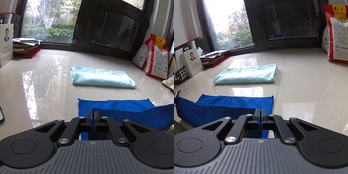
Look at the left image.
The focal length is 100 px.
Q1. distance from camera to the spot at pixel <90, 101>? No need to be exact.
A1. Around 0.31 meters

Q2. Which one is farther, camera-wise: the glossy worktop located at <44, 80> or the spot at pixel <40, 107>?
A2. The glossy worktop located at <44, 80>

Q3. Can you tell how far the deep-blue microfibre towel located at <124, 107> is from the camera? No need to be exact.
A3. Around 0.31 meters

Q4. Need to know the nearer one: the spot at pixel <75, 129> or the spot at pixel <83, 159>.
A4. The spot at pixel <83, 159>

